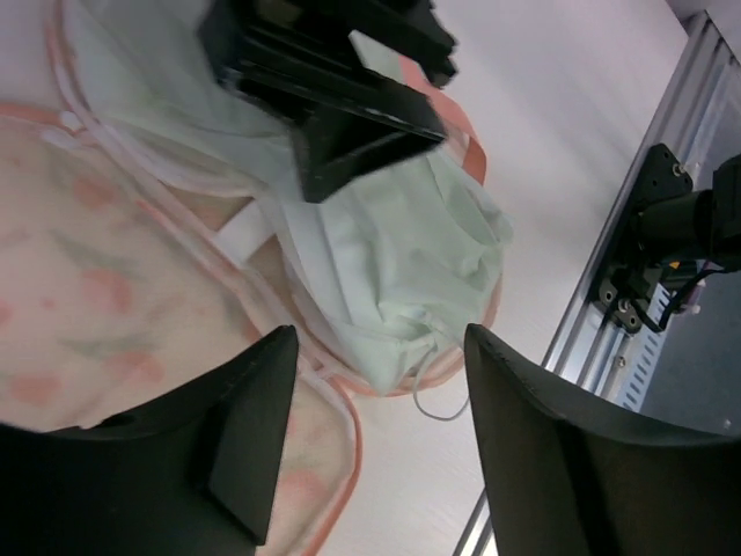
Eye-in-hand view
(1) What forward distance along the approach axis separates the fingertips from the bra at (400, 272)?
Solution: 9.5 cm
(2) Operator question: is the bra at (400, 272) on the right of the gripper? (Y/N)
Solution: Y
